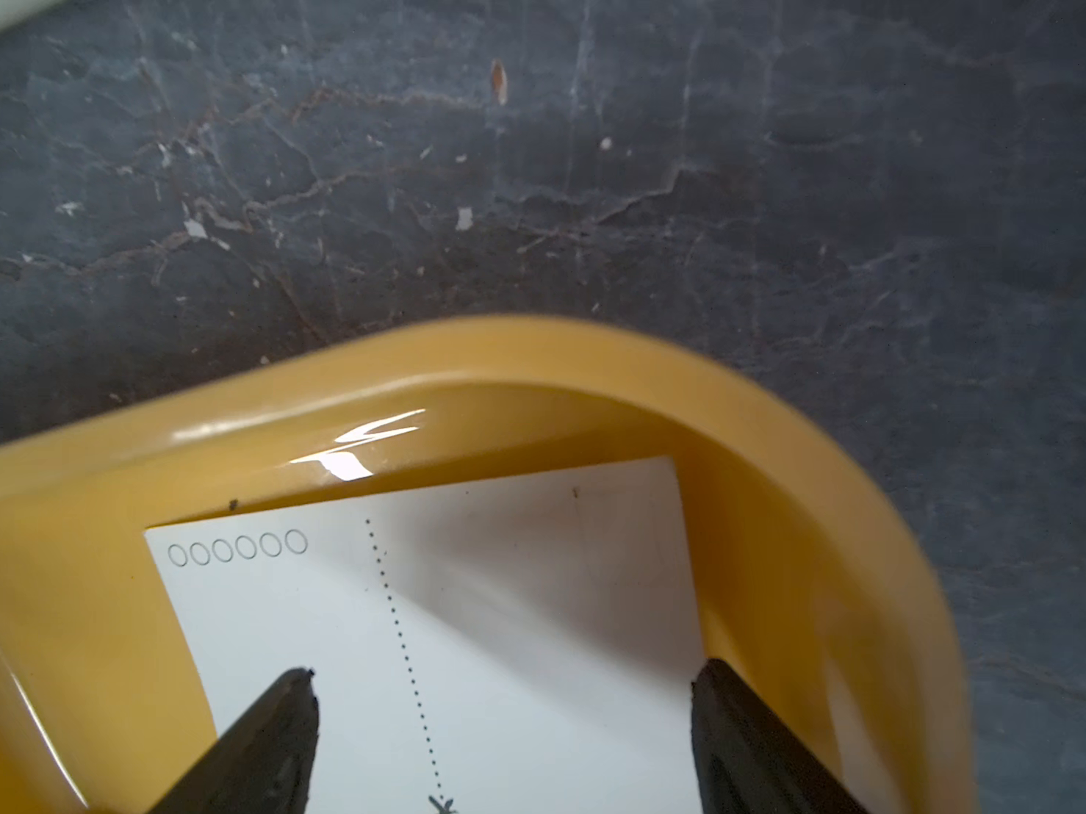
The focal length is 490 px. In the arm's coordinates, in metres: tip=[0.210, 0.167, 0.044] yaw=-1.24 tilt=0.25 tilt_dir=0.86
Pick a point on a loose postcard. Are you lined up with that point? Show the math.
Loose postcard: pixel (489, 611)
Going straight down, the gripper lands at: (515, 616)
Offset right in the picture: about -0.006 m
Offset up in the picture: about 0.000 m
Picture right, in the arm's axes = (cos(yaw), sin(yaw)) = (cos(-1.24), sin(-1.24)) = (0.325, -0.946)
Picture up, in the arm's axes = (-sin(yaw), cos(yaw)) = (0.946, 0.325)
Move = offset right * picture right + offset up * picture up = -0.006 * (0.325, -0.946) + 0.000 * (0.946, 0.325) = (-0.002, 0.006) m
Goal = tip + move = (0.210, 0.167) + (-0.002, 0.006) = (0.208, 0.173) m
Distance to move = sqrt((-0.002)^2 + 0.006^2) = 0.006 m
Lined up (within 0.02 m)? 0.006 < 0.02, so yes
